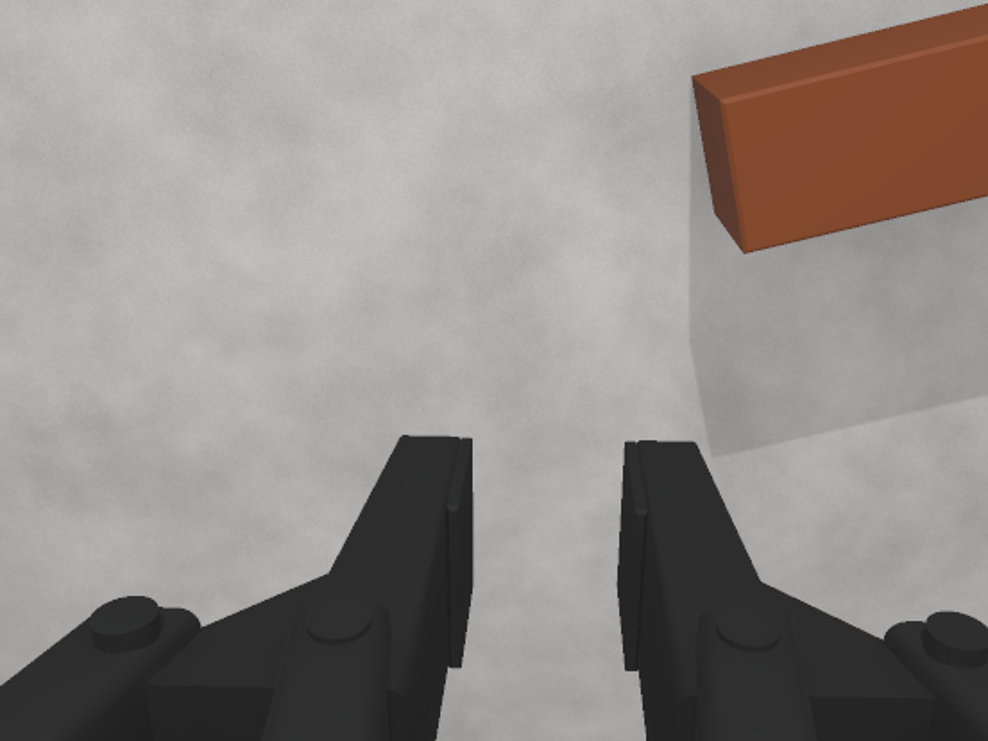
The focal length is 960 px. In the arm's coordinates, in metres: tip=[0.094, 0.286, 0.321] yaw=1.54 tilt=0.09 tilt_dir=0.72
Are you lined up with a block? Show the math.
Block: pixel (931, 113)
Where the gripper would land: (513, 110)
Offset right in the picture ~ 0.123 m
Offset up in the picture ~ 0.009 m
Picture right, in the arm's axes = (cos(yaw), sin(yaw)) = (cos(1.54), sin(1.54)) = (0.031, 1.000)
Picture up, in the arm's axes = (-sin(yaw), cos(yaw)) = (-1.000, 0.031)
Move = offset right * picture right + offset up * picture up = 0.123 * (0.031, 1.000) + 0.009 * (-1.000, 0.031) = (-0.005, 0.123) m
Goal = tip + move = (0.094, 0.286) + (-0.005, 0.123) = (0.089, 0.409) m
Length of the move = sqrt((-0.005)**2 + 0.123**2) = 0.123 m
Lined up (within 0.02 m)? 0.123 >= 0.02, so no
